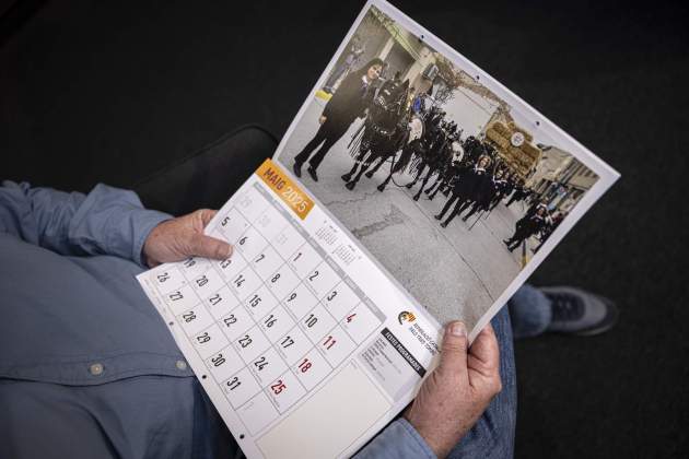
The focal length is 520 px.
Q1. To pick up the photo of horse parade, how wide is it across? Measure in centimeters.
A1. 32.9

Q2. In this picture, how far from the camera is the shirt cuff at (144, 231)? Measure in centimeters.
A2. 76.7

